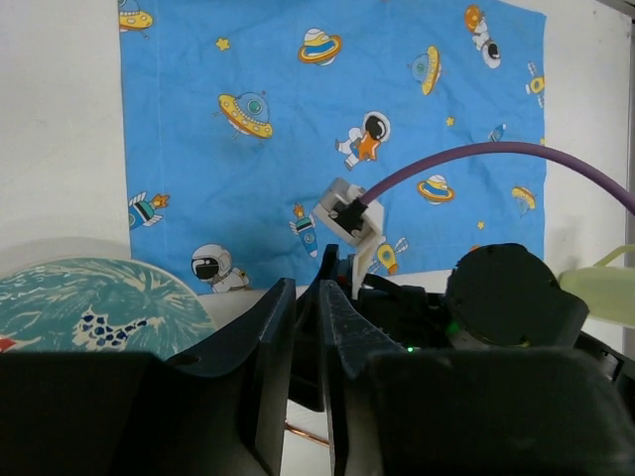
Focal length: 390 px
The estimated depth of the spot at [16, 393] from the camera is 32 mm.
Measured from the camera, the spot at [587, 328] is 647 mm away.
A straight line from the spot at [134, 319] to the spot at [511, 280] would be 282 mm long.
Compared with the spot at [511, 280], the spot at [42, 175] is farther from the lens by 89 mm.
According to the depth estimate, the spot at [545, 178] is 572 mm from the camera.
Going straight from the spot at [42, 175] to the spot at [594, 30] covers 792 mm.
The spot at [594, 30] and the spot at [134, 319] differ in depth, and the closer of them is the spot at [134, 319].
